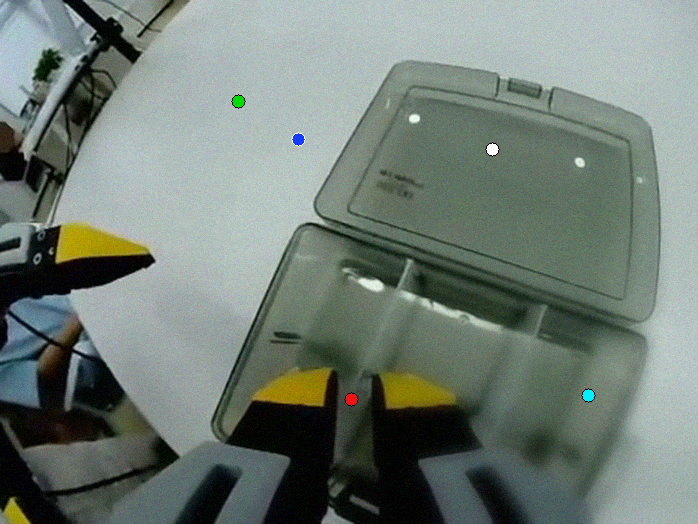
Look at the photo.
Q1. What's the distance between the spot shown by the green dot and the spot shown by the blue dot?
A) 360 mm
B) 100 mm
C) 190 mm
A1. B) 100 mm

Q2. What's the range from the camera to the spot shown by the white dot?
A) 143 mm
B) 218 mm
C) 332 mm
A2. A) 143 mm

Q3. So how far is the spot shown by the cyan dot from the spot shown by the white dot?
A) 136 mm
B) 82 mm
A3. A) 136 mm

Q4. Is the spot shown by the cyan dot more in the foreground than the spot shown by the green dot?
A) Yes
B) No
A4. A) Yes

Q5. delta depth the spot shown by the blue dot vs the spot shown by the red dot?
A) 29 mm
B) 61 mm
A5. B) 61 mm

